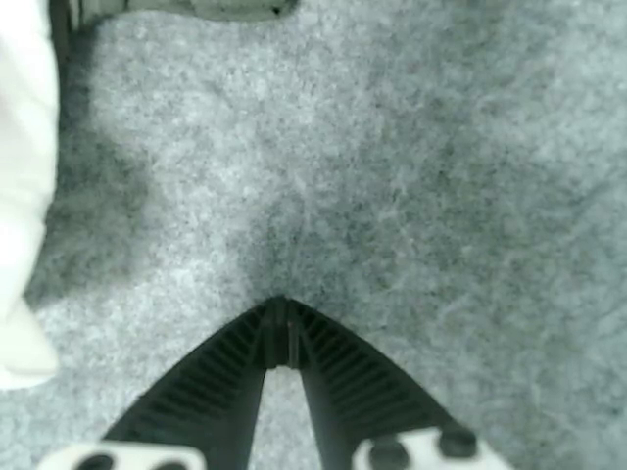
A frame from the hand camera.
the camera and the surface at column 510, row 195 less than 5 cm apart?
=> no
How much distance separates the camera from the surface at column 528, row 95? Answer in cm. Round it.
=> 11
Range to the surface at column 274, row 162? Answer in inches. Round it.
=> 4
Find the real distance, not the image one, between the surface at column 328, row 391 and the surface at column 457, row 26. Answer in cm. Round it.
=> 9
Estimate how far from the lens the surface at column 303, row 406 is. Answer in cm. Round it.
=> 12
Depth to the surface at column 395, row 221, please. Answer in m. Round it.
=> 0.11
